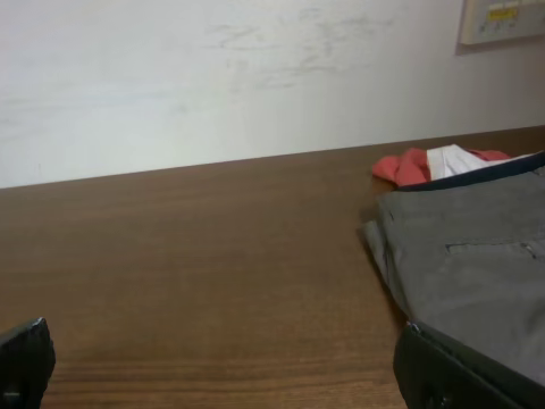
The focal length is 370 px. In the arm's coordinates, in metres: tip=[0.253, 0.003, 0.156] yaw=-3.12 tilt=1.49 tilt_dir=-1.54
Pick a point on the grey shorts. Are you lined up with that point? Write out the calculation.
Grey shorts: pixel (480, 245)
Where the gripper would land if lowered vertically: below the picture
Error right in the picture ≈ 0.209 m
Error up in the picture ≈ 0.199 m
Picture right, in the arm's axes = (cos(yaw), sin(yaw)) = (cos(-3.12), sin(-3.12)) = (-1.000, -0.022)
Picture up, in the arm's axes = (-sin(yaw), cos(yaw)) = (0.022, -1.000)
Move = error right × picture right + error up × picture up = 0.209 × (-1.000, -0.022) + 0.199 × (0.022, -1.000) = (-0.205, -0.204) m
New position = tip + move = (0.253, 0.003) + (-0.205, -0.204) = (0.048, -0.201) m
Distance to move = √((-0.205)² + (-0.204)²) = 0.289 m
Lined up (within 0.02 m)? 0.289 ≥ 0.02, so no
